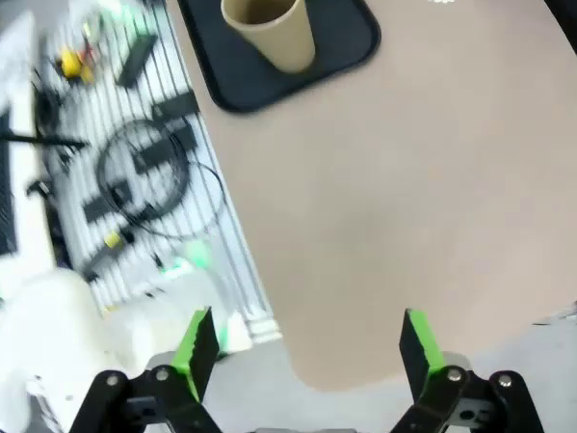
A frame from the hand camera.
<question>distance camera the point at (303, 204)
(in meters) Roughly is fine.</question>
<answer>0.47 m</answer>
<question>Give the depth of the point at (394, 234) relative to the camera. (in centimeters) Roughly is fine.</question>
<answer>45 cm</answer>
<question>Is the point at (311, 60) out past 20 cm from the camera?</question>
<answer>yep</answer>
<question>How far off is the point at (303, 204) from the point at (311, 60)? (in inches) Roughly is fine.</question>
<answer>8 in</answer>
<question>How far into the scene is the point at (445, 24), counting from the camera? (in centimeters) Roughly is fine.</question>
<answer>41 cm</answer>
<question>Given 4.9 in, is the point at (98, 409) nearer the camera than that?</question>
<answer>yep</answer>
